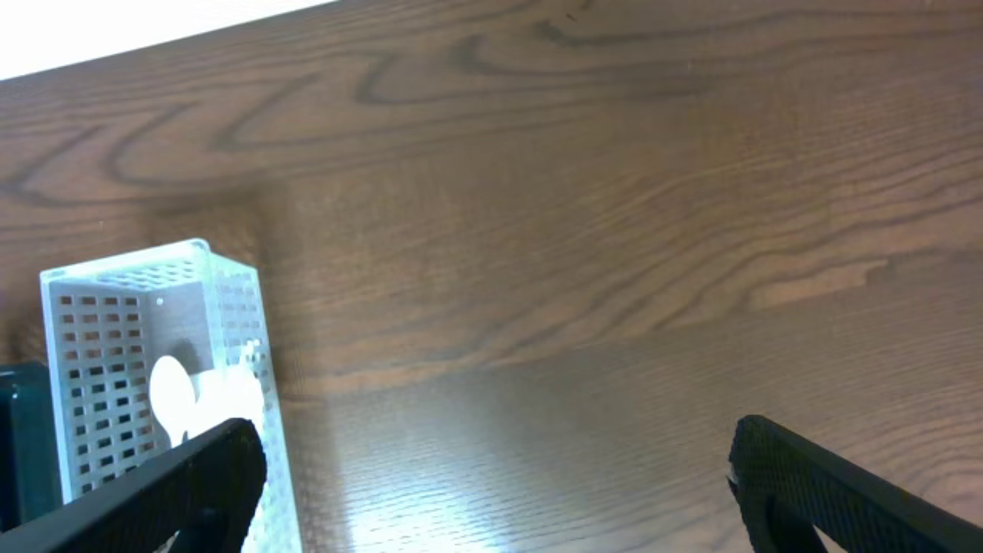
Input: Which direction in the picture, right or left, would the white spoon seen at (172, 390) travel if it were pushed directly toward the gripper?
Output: Right
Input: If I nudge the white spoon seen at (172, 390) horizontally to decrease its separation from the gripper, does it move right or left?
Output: Right
